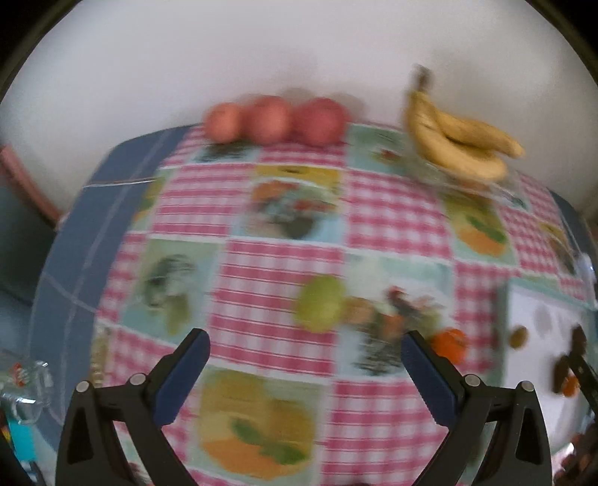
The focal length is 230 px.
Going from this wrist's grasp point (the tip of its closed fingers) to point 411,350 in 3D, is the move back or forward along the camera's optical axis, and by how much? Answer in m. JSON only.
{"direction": "back", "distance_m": 0.039}

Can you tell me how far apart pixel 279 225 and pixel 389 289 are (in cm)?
13.3

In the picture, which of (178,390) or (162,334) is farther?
(162,334)

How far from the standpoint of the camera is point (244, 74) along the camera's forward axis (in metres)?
0.285

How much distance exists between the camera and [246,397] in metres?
0.175

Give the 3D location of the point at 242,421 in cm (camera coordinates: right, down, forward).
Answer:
(-5.4, 14.1, 16.4)

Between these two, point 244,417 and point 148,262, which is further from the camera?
point 148,262

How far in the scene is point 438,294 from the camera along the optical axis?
0.207 meters

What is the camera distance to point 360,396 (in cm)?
17.3

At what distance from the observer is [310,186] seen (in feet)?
0.881

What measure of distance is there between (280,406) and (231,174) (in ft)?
0.930

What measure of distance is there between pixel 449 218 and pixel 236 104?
0.354 metres

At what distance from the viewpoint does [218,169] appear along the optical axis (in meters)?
0.294

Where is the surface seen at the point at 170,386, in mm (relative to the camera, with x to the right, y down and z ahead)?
(-48, 45, 65)

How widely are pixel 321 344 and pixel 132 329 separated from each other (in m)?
0.211

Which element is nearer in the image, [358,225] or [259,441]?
[259,441]

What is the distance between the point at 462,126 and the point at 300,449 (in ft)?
1.318

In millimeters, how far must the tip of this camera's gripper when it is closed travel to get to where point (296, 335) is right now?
75

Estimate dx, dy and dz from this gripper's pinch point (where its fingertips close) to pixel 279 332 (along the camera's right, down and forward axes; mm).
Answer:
(-21, 28, 70)

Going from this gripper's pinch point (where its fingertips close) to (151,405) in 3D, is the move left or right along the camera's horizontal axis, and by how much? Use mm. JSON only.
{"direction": "left", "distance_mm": 50}

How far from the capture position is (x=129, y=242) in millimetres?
251

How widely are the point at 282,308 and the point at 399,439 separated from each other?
0.562ft

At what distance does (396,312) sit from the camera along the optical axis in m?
0.203

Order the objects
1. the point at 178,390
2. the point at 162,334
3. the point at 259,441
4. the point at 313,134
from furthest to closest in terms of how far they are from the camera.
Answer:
the point at 313,134 → the point at 162,334 → the point at 259,441 → the point at 178,390

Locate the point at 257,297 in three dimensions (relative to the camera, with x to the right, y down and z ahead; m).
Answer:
(-0.044, 0.032, 0.215)

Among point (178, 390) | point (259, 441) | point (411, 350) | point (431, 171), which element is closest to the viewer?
point (178, 390)

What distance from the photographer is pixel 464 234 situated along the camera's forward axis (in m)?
0.232
